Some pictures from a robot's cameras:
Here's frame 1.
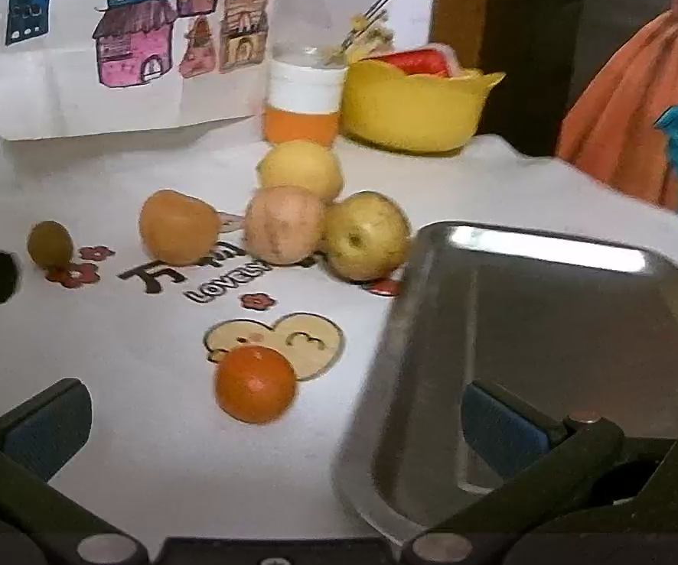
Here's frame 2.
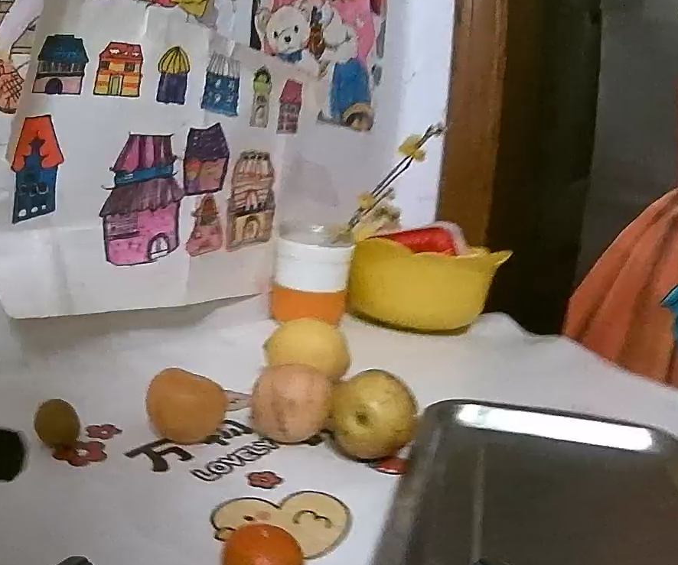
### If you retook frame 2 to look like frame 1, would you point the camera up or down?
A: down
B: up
A

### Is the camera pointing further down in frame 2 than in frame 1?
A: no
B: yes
A

